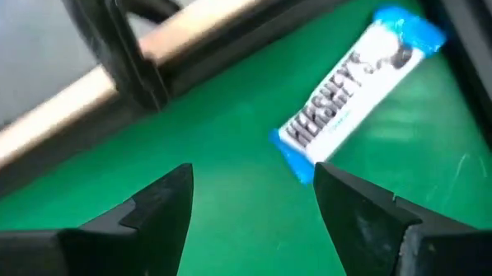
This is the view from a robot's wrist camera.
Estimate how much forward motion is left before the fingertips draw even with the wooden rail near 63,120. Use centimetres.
8 centimetres.
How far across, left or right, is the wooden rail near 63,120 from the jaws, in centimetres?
13 centimetres to the left.
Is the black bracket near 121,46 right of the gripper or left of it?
Left.
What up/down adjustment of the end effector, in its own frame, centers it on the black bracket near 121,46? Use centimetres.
5 centimetres up.
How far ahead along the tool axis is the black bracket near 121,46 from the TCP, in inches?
2 inches.
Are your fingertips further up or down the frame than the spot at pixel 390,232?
Up.
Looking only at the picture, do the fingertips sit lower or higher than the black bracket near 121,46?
Lower.
